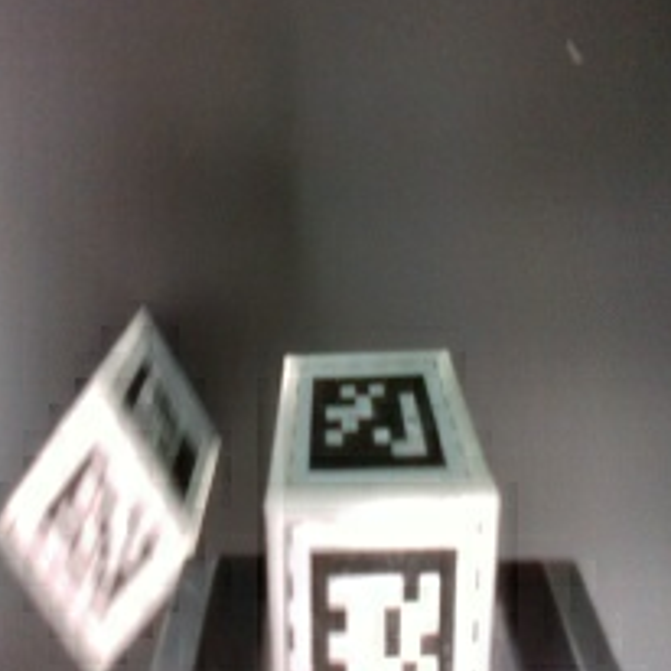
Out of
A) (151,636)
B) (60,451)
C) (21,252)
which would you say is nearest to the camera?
(60,451)

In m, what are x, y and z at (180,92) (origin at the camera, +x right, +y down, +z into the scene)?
(-0.039, -0.034, 0.128)

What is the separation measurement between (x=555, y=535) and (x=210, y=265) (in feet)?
0.361

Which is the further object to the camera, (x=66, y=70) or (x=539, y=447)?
(x=539, y=447)

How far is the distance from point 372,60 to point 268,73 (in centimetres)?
2.6

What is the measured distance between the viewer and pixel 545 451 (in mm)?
149

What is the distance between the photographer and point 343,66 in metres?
0.128

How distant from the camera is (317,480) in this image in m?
0.069

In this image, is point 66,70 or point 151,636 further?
point 151,636

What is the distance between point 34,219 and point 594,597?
171mm

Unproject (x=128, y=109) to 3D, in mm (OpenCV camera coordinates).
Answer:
(-52, -32, 129)

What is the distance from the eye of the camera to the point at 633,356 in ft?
0.475

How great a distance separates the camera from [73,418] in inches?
4.39

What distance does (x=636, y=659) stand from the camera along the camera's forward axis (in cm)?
16.4

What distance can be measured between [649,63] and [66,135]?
0.148 metres

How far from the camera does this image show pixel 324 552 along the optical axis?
6.7cm

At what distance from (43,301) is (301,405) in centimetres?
9.2

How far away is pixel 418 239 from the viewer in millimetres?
137

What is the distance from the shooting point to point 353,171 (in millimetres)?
133

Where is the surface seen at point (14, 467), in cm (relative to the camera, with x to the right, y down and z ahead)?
(-9.0, 2.1, 14.6)

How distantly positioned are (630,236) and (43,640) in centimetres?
18.2

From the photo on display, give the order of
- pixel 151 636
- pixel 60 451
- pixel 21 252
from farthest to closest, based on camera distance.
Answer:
pixel 151 636, pixel 21 252, pixel 60 451

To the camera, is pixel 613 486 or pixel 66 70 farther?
pixel 613 486
